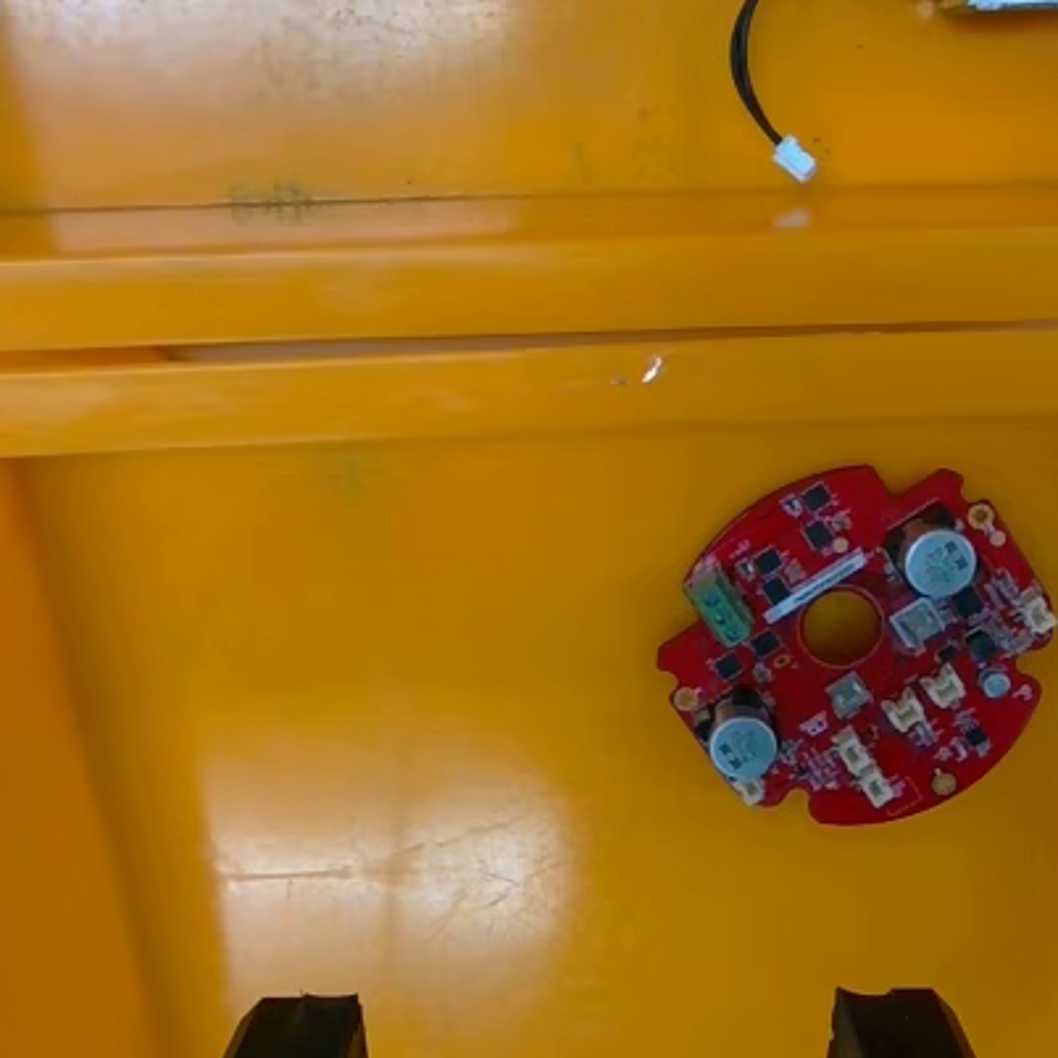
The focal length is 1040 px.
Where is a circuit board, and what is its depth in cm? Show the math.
Position in the image: (940, 682)
Edge pixels: (700, 749), (1017, 545)
Size in the image = √((1017 - 700)² + (749 - 545)²) = 377 px
Physical size ≈ 9.0 cm
Distance from the camera = focal length × physical size / size in the image = 1040 × 9.0 / 377 = 24.8 cm
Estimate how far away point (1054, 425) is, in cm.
24.6
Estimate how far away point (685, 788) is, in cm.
27.7
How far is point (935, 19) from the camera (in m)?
0.215
